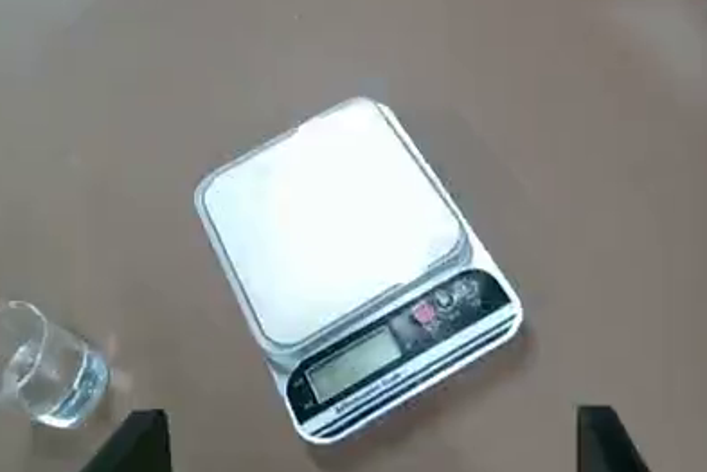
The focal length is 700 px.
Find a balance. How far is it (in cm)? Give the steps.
Location: (351, 262)
Endpoints: (249, 322), (455, 204)
Apparent span = sqrt((455 - 249)^2 + (322 - 204)^2) = 237 px
Actual span ≈ 14.3 cm
Depth = focal length * actual span / apparent span = 700 * 14.3 / 237 = 42.2 cm
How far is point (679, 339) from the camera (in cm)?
40.1
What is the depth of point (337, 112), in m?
0.487
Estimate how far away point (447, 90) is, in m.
0.532
